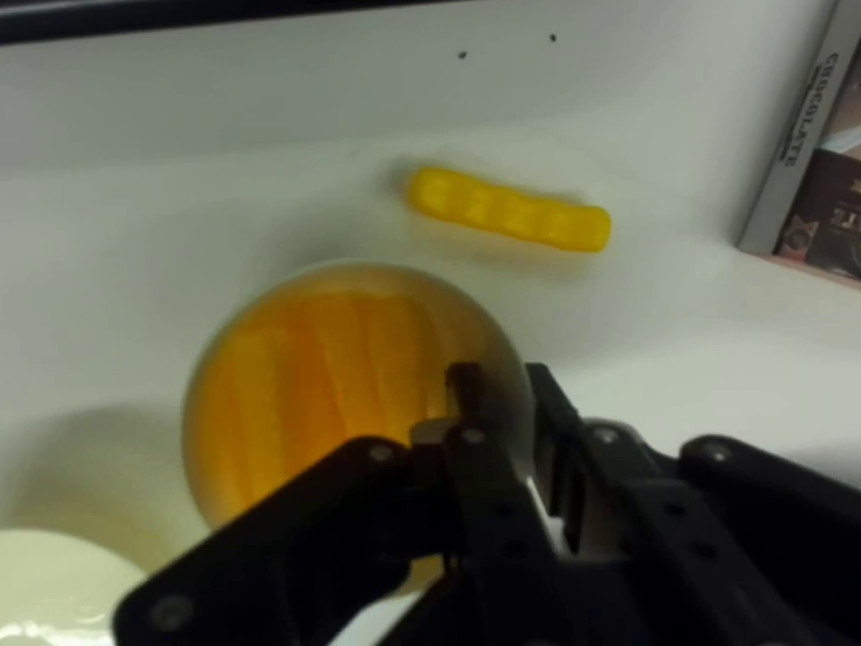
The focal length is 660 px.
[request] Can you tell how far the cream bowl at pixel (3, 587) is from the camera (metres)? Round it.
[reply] Its depth is about 0.17 m.
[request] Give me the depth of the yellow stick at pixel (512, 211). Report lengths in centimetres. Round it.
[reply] 17 cm from the camera.
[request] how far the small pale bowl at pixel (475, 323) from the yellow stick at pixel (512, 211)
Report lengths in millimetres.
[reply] 30 mm
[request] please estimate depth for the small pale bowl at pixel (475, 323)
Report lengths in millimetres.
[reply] Somewhere near 168 mm.
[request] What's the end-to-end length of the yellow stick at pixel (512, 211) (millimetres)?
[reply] I'd guess 53 mm.
